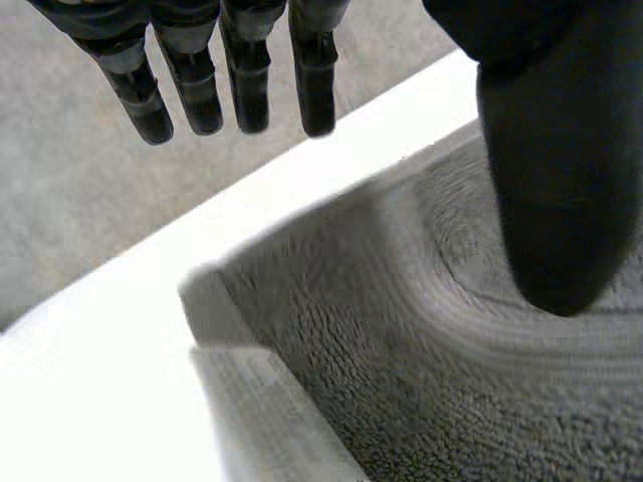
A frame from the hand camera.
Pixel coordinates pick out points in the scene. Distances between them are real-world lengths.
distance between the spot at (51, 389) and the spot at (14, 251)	28.1 cm
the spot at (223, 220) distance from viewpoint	44.8 cm
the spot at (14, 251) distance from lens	48.8 cm
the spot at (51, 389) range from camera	29.6 cm
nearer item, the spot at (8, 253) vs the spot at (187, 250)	the spot at (187, 250)
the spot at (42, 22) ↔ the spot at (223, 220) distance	30.1 cm
